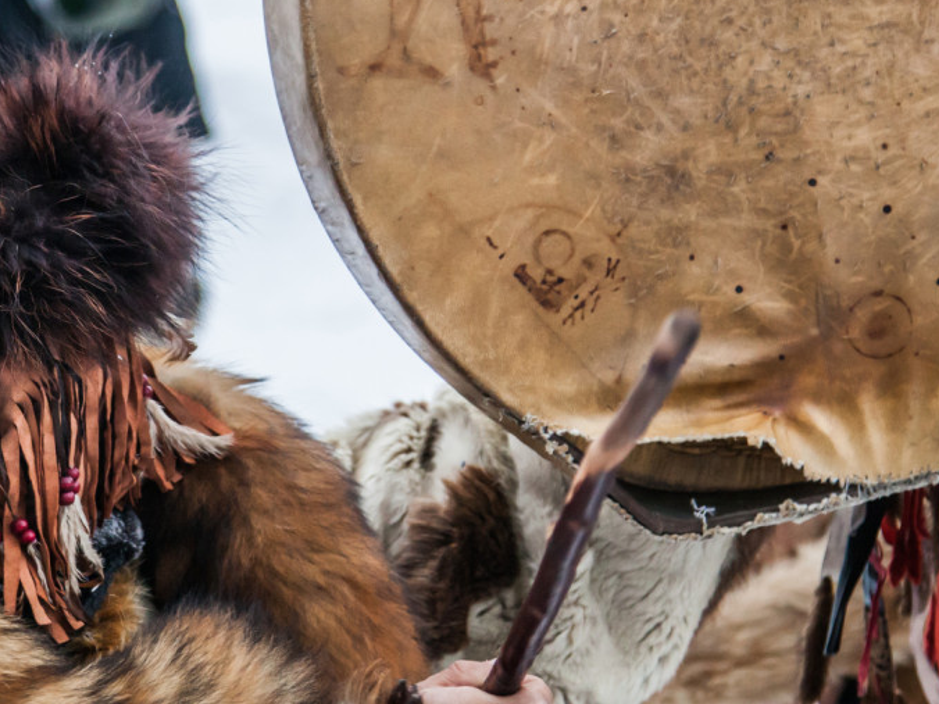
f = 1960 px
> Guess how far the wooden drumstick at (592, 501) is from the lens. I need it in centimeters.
92.2 cm
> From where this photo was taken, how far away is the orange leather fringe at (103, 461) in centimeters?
112.4 cm
